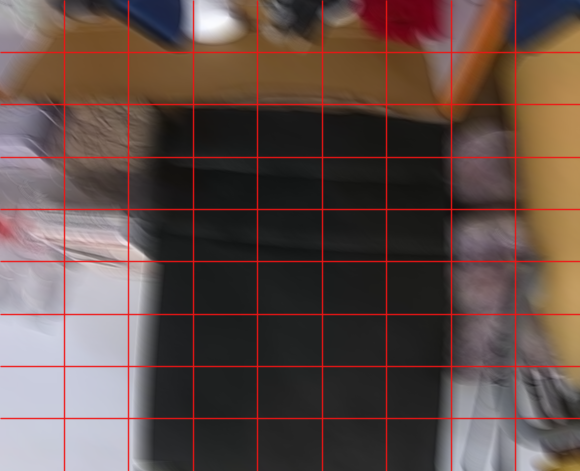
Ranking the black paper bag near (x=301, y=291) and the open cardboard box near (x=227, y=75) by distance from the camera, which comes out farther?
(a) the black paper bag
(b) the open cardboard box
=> (a)
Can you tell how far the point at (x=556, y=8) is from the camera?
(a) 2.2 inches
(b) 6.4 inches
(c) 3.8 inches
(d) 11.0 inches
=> (c)
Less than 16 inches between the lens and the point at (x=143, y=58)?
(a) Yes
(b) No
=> (a)
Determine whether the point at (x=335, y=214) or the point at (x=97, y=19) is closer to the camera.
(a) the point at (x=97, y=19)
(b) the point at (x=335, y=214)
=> (a)
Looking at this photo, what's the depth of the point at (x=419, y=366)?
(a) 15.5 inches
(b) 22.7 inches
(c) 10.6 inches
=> (a)
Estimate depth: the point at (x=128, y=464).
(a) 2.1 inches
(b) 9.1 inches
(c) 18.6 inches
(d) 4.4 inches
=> (c)
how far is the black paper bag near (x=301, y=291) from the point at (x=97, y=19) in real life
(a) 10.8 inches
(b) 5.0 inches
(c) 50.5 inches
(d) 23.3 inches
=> (a)
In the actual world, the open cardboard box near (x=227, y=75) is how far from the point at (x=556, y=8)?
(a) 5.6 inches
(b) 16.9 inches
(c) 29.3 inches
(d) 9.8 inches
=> (d)
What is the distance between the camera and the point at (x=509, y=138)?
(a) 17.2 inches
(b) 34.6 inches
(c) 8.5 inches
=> (a)
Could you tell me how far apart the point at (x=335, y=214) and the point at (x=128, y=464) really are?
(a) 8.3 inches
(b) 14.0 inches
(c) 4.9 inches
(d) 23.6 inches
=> (b)
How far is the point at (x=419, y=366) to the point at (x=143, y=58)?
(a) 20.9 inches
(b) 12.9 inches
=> (b)
